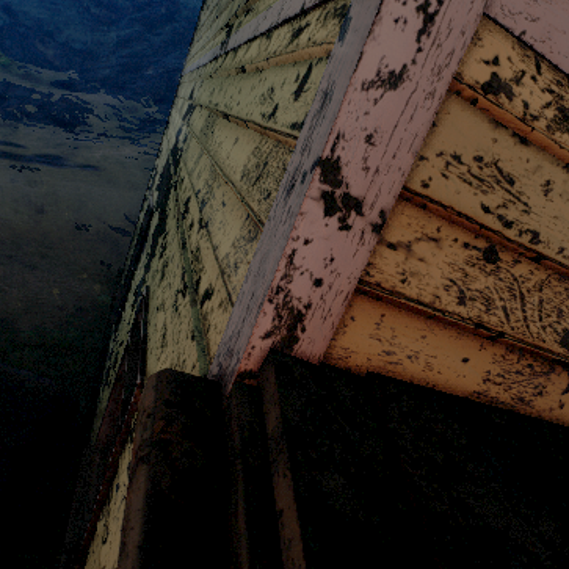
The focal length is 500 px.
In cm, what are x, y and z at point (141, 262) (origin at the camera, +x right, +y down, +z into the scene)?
(-147, -19, 556)

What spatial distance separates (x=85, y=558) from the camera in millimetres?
2754

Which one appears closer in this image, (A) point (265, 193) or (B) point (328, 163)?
(B) point (328, 163)

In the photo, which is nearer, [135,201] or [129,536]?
[129,536]

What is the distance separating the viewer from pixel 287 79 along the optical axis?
5.03 feet

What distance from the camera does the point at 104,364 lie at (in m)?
7.14

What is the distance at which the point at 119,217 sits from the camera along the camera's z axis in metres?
16.3

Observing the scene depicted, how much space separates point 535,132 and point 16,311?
10452 mm

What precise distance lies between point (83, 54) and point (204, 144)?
35.4 metres

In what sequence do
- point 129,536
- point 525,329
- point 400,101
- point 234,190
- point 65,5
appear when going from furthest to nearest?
point 65,5, point 234,190, point 525,329, point 400,101, point 129,536

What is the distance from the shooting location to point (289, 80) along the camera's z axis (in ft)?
4.93

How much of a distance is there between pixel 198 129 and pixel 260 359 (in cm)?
296

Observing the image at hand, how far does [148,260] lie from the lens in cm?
479

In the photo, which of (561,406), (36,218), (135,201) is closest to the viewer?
(561,406)

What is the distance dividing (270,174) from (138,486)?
0.84 m

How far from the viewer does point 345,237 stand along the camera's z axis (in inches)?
39.4

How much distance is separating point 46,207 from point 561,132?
15868 mm

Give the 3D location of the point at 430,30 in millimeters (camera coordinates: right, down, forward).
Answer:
(257, -431, 909)

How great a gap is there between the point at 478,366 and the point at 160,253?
9.48 feet

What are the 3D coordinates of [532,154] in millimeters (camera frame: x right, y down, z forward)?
(530, -273, 1062)

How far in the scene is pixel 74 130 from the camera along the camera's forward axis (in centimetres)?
2397

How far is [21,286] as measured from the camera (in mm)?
11044
